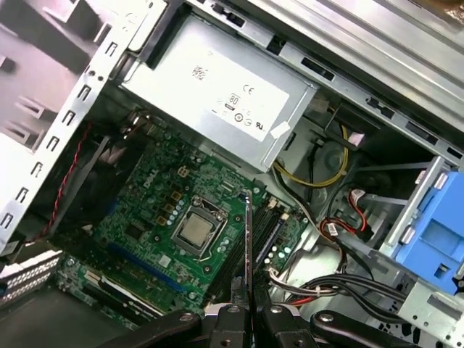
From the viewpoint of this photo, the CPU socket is 36 cm away.
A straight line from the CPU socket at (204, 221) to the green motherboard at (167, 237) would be 5 cm long.
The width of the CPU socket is 5 cm.
